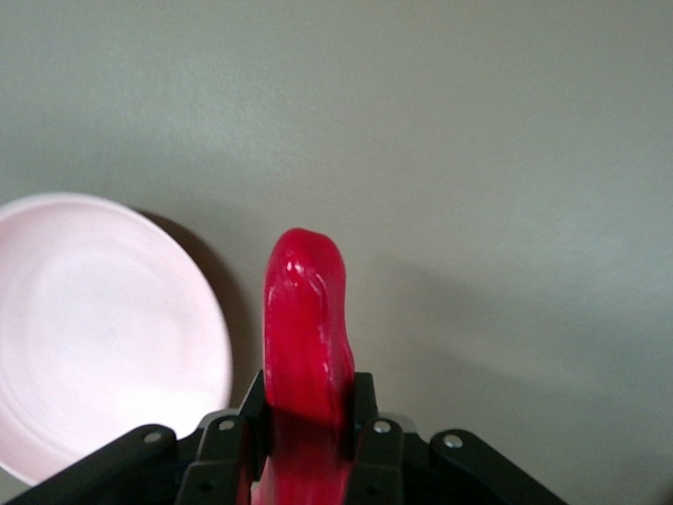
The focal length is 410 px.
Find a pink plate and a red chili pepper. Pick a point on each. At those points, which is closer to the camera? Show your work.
Pink plate: pixel (116, 339), depth ~ 27.3 cm
Red chili pepper: pixel (309, 370), depth ~ 12.3 cm
Depths: 12.3 < 27.3
Closer: red chili pepper
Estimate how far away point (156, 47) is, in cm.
25.2
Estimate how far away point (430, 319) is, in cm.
25.7
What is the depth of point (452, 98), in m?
0.240
